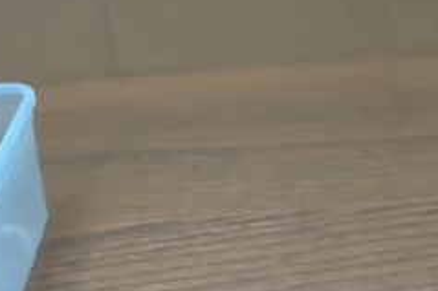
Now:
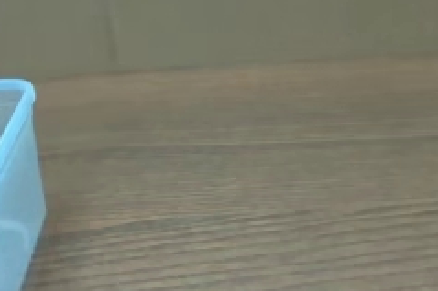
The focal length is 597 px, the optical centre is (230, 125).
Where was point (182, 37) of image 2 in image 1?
[182, 39]
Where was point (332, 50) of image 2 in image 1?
[332, 50]
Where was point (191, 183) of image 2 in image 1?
[192, 186]
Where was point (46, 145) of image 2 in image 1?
[47, 149]
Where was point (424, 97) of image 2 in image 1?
[424, 96]
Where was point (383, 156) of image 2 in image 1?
[384, 156]
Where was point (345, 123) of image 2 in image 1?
[346, 123]
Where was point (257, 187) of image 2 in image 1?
[258, 188]
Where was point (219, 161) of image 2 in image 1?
[219, 163]
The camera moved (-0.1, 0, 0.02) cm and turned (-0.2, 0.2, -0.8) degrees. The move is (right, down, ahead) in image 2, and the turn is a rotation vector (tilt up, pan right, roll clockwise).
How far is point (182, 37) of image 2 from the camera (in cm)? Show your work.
Match in image 1: (182, 39)
Lens distortion: small
Corrected for the turn = (182, 39) rotated by (0.2, -0.2, 0.8) degrees = (181, 36)
Parallax in x = 181 - 182 = -1 px, too small to triangulate
Estimated depth ≈ 61.4 cm
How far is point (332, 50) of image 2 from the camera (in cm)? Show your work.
Match in image 1: (332, 50)
Lens distortion: small
Corrected for the turn = (332, 50) rotated by (0.2, -0.2, 0.8) degrees = (331, 49)
Parallax in x = 331 - 332 = -1 px, too small to triangulate
Estimated depth ≈ 62.4 cm
